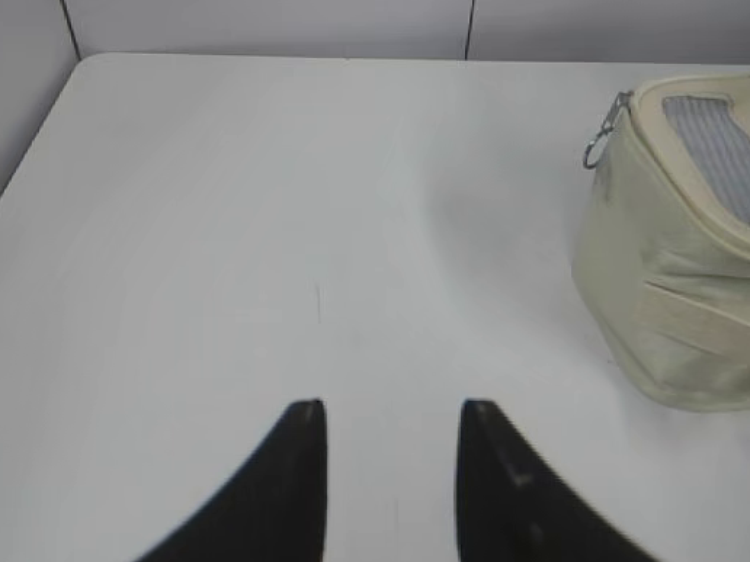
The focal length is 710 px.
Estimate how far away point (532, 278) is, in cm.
44.4
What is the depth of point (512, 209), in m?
0.489
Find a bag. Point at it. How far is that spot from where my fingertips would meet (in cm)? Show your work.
Where the fingertips would meet: pixel (392, 450), depth ≈ 12.0 cm
Bag: pixel (710, 263), depth ≈ 29.5 cm
Ahead = object depth − fingertip depth = 29.5 − 12.0 = 17.5 cm
Right of the fingertips ≈ 13.4 cm
Down from the fingertips ≈ -3.0 cm
Distance = √(ahead² + right² + down²) = √(17.5² + 13.4² + (-3.0)²) = 22.2 cm
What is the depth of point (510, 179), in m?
0.513
